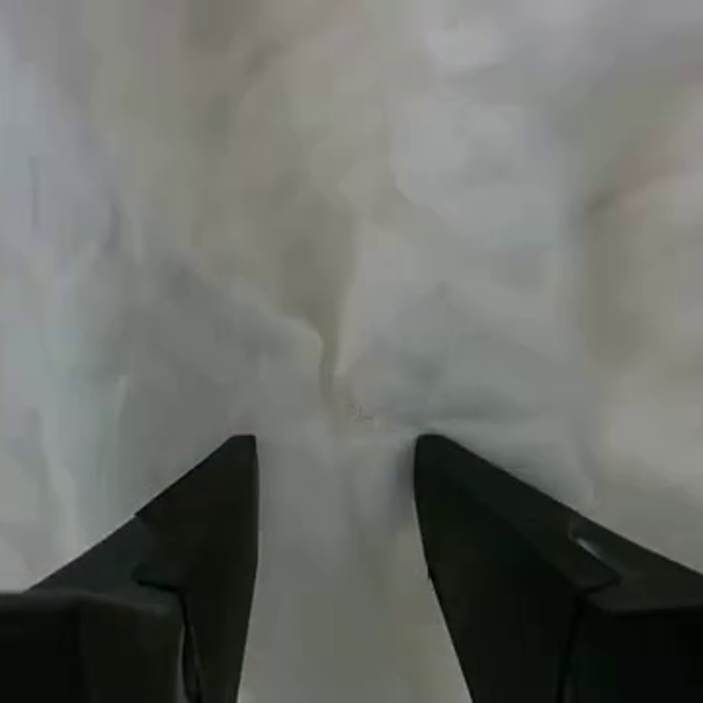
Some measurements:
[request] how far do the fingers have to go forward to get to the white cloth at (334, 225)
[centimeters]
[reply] 1.3 centimeters
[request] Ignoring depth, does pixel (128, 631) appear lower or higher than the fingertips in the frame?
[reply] lower
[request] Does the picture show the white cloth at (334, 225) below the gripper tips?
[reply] no
